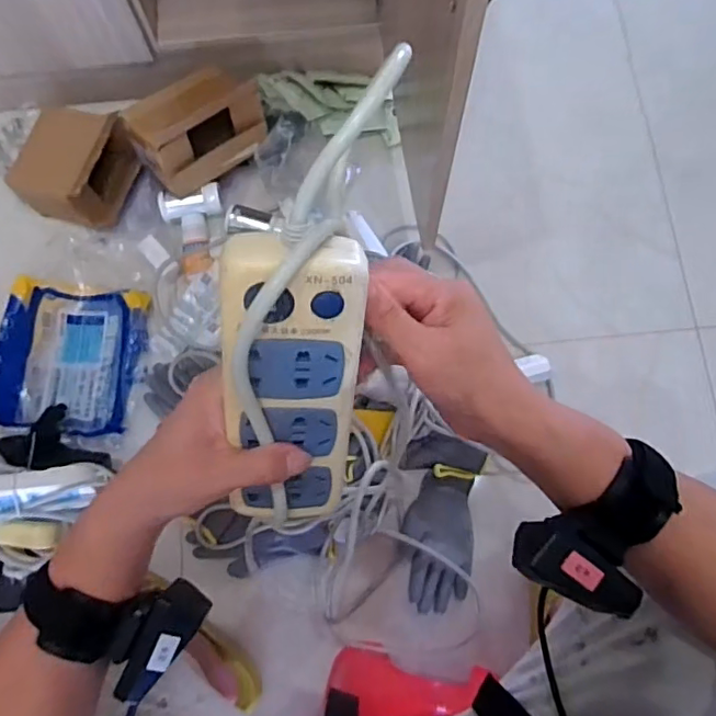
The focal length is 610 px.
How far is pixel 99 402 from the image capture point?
941mm

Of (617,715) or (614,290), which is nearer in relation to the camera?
(617,715)

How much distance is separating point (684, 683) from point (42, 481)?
2.351 feet

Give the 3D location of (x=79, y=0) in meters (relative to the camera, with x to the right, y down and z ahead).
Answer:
(-0.387, -0.496, 0.864)

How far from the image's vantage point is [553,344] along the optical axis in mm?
927

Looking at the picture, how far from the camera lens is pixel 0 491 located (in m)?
0.741

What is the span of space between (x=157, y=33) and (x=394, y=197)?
455 mm

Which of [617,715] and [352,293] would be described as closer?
[352,293]

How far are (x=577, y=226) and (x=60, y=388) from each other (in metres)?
0.890

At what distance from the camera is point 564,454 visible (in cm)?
32.3

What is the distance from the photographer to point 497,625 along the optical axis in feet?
2.698

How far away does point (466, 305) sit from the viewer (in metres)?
0.334

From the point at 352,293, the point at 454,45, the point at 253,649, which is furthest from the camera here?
the point at 253,649

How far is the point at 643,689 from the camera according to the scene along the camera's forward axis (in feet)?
1.352

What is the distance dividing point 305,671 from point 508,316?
0.600 m

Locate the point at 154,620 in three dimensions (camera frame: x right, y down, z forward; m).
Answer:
(-0.121, 0.155, 0.357)

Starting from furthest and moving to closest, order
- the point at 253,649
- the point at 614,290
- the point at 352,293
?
the point at 614,290
the point at 253,649
the point at 352,293

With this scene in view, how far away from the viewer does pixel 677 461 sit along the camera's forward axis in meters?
0.909

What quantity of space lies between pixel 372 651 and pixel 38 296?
0.709 metres

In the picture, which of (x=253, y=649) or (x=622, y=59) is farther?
(x=622, y=59)

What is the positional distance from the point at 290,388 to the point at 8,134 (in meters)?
1.016

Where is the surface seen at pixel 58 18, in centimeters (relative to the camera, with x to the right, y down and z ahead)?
(-43.0, -48.8, 89.2)

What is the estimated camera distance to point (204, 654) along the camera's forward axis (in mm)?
756
